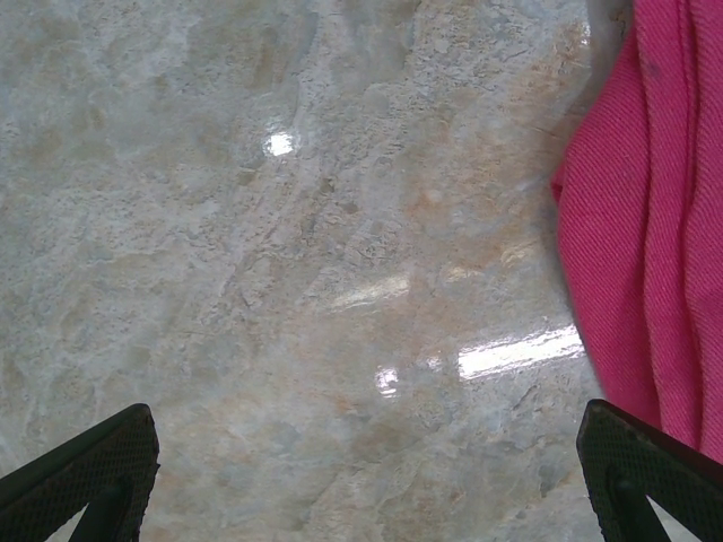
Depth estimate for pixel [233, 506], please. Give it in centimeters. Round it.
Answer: Around 24cm.
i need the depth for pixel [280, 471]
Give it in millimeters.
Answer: Around 231mm.
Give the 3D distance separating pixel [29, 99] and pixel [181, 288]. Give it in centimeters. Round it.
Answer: Around 10cm.
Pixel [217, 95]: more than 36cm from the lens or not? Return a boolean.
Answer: False
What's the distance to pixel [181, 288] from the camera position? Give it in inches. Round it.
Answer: Around 8in.
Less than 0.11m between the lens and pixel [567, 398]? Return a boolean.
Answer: False
